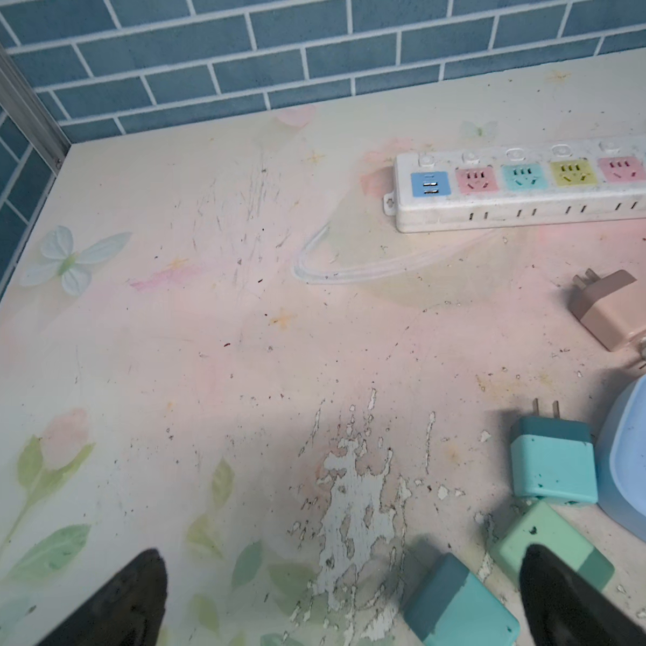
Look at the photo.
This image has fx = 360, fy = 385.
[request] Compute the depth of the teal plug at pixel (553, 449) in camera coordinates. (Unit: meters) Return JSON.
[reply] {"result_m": 0.216}
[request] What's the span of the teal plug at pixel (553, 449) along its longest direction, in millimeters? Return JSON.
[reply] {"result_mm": 64}
